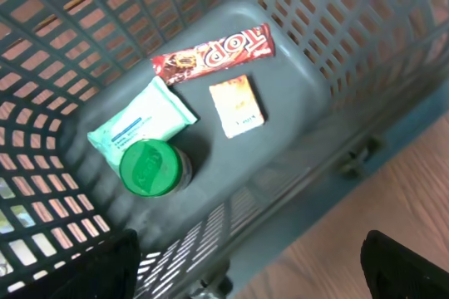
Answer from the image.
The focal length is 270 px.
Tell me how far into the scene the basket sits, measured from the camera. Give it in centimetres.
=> 29.8
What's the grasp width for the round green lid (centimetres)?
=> 6.8
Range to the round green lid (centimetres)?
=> 30.1
